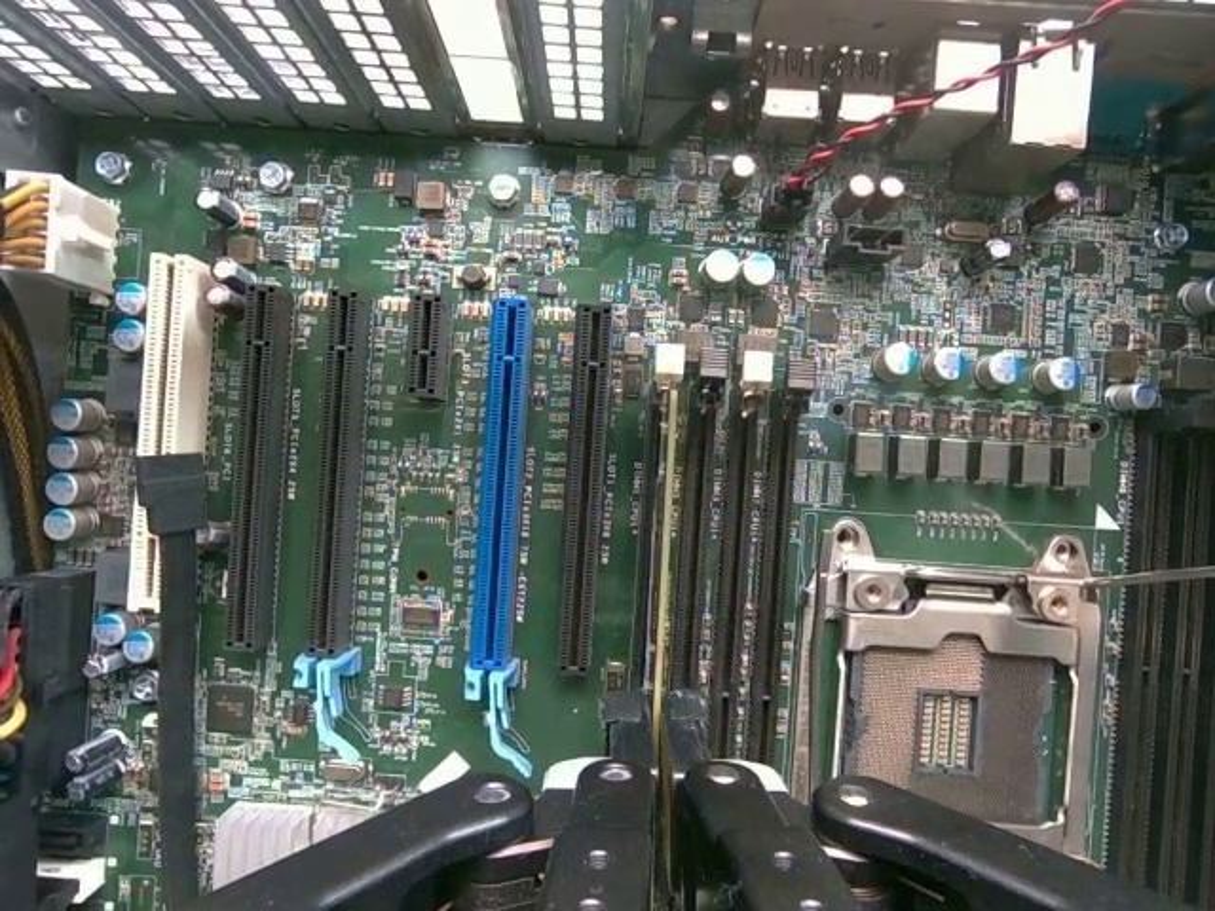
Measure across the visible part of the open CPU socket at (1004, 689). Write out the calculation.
Actual span ≈ 6.9 cm
Opposite edges: (836, 676), (1097, 697)
Span in the image = √((1097 − 836)² + (697 − 676)²) = 262 px
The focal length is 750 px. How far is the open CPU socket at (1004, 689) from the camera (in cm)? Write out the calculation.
Distance = focal length × actual span ÷ span in the image = 750 × 6.9 ÷ 262 = 19.8 cm
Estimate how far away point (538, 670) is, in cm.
19.0
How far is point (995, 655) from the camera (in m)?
0.187
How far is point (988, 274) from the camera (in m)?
0.191
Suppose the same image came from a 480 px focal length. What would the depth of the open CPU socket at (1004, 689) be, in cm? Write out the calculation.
Distance = focal length × actual span ÷ span in the image = 480 × 6.9 ÷ 262 = 12.6 cm
